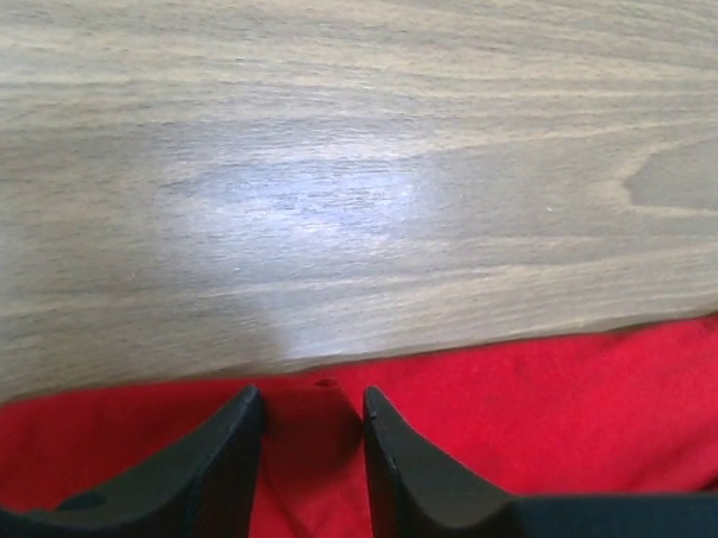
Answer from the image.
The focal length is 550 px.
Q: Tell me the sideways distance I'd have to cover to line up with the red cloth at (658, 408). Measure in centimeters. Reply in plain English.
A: The sideways correction needed to align the end effector with the red cloth at (658, 408) is 16.5 cm right.
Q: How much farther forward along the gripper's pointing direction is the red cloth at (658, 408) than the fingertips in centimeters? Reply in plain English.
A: Along where the gripper points, the separation between its tips and the red cloth at (658, 408) is 5.7 cm.
